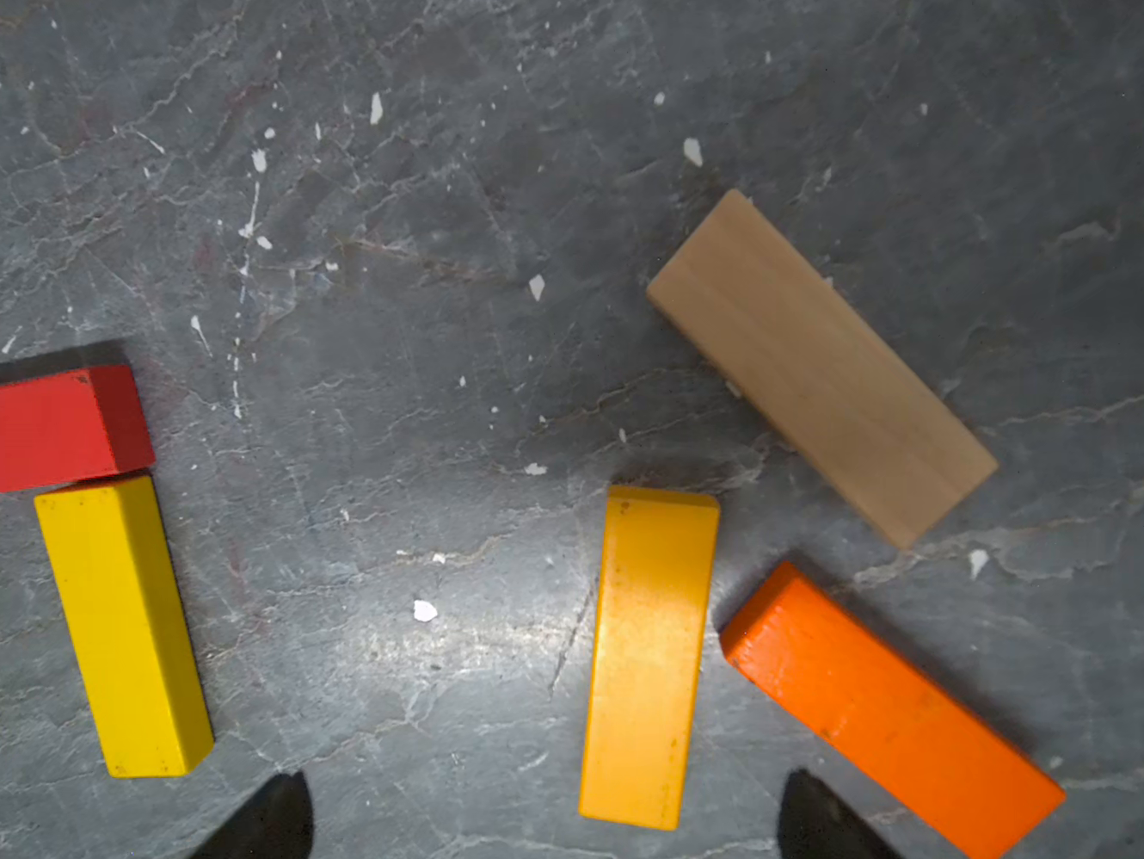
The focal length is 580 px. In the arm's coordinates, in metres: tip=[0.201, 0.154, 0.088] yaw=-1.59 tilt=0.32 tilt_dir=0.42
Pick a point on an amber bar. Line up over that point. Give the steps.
Amber bar: at (650, 659)
Where the gripper would land: (598, 627)
Gap right in the picture: about 0.014 m
Gap up in the picture: about -0.008 m
Picture right, in the arm's axes = (cos(yaw), sin(yaw)) = (cos(-1.59), sin(-1.59)) = (-0.019, -1.000)
Picture up, in the arm's axes = (-sin(yaw), cos(yaw)) = (1.000, -0.019)
Move = gap right * picture right + gap up * picture up = 0.014 * (-0.019, -1.000) + (-0.008) * (1.000, -0.019) = (-0.008, -0.014) m
Target = tip + move = (0.201, 0.154) + (-0.008, -0.014) = (0.193, 0.140) m
Length of the move = sqrt((-0.008)^2 + (-0.014)^2) = 0.016 m
Lined up before moving (within 0.02 m)? 0.016 < 0.02, so yes
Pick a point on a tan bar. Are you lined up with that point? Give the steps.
Tan bar: at (822, 371)
Where the gripper would land: (598, 627)
Gap right in the picture: about 0.054 m
Gap up in the picture: about 0.065 m
Picture right, in the arm's axes = (cos(yaw), sin(yaw)) = (cos(-1.59), sin(-1.59)) = (-0.019, -1.000)
Picture up, in the arm's axes = (-sin(yaw), cos(yaw)) = (1.000, -0.019)
Move = gap right * picture right + gap up * picture up = 0.054 * (-0.019, -1.000) + 0.065 * (1.000, -0.019) = (0.064, -0.055) m
Target = tip + move = (0.201, 0.154) + (0.064, -0.055) = (0.265, 0.099) m
Length of the move = sqrt(0.064^2 + (-0.055)^2) = 0.084 m
Lined up (within 0.02 m)? 0.084 >= 0.02, so no
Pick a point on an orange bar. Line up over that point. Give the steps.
Orange bar: at (894, 715)
Where the gripper would land: (598, 627)
Gap right in the picture: about 0.079 m
Gap up in the picture: about -0.020 m
Picture right, in the arm's axes = (cos(yaw), sin(yaw)) = (cos(-1.59), sin(-1.59)) = (-0.019, -1.000)
Picture up, in the arm's axes = (-sin(yaw), cos(yaw)) = (1.000, -0.019)
Move = gap right * picture right + gap up * picture up = 0.079 * (-0.019, -1.000) + (-0.020) * (1.000, -0.019) = (-0.022, -0.079) m
Target = tip + move = (0.201, 0.154) + (-0.022, -0.079) = (0.179, 0.075) m
Length of the move = sqrt((-0.022)^2 + (-0.079)^2) = 0.082 m
Lined up before moving (within 0.02 m)? 0.082 >= 0.02, so no
